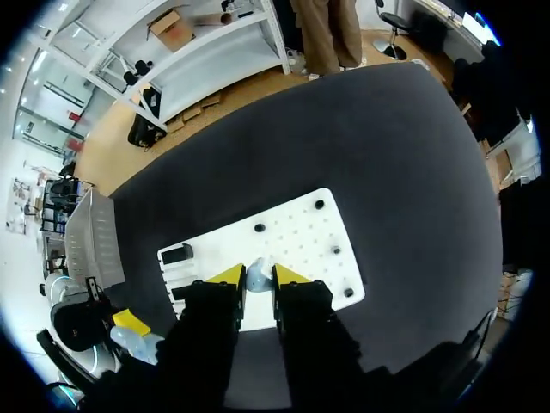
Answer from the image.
1. The small pale earbud at [256, 278]: less than 50 mm from camera? Write 1 for yes and 0 for no.
0
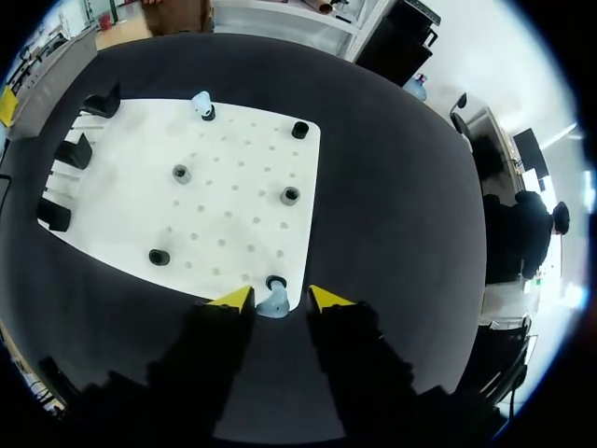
2. The spot at pixel [142, 318]: less than 60 mm from camera? Write 1 for yes and 0 for no.
0
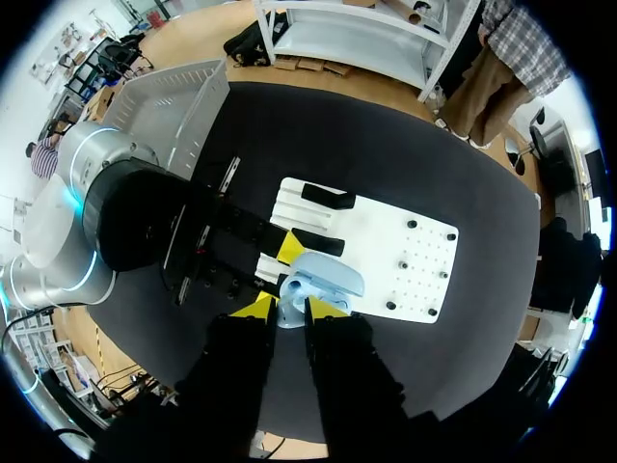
3. The spot at pixel [344, 159]: less than 600 mm from camera? Write 1 for yes and 0 for no.
1
